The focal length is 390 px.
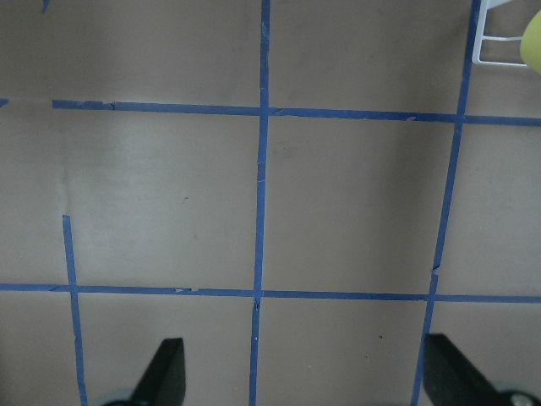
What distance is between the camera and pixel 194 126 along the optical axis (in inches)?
18.67

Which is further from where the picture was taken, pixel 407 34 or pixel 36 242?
pixel 36 242

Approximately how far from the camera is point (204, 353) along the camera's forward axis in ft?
1.822

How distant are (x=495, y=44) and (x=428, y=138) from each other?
0.128 metres

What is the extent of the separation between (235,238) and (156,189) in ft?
0.382

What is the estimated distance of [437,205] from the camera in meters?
0.506

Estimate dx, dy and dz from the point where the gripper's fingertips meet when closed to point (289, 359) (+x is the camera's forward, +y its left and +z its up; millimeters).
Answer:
(400, -13, -166)

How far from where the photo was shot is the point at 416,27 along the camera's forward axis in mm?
450

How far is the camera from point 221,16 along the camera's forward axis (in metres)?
0.443

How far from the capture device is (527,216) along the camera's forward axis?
51.2 centimetres

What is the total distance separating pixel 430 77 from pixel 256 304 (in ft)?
1.187

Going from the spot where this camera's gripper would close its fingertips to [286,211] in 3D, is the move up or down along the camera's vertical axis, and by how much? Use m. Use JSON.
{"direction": "up", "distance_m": 0.046}

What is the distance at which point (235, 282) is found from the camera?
52.8cm

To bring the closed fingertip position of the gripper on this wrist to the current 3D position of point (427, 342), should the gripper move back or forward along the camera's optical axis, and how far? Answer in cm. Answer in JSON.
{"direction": "back", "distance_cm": 2.0}

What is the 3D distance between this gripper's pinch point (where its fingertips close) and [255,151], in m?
0.347

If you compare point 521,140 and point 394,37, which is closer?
point 394,37

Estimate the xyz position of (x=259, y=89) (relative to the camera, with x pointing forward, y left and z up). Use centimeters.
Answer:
(46.5, 1.6, 13.4)

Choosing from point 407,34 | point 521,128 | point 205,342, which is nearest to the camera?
point 407,34

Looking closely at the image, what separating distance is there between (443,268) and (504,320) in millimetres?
126

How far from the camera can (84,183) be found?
0.489 m

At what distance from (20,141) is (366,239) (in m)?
0.447

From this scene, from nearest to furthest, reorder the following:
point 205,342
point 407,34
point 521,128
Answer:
point 407,34, point 521,128, point 205,342

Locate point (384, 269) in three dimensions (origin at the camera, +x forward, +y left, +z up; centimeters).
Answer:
(52.7, -15.0, -8.9)

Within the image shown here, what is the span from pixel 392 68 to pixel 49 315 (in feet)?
1.800

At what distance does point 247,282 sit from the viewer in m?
0.528

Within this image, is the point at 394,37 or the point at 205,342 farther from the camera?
the point at 205,342

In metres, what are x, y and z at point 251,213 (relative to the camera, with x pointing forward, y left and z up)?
(0.504, 0.027, -0.013)
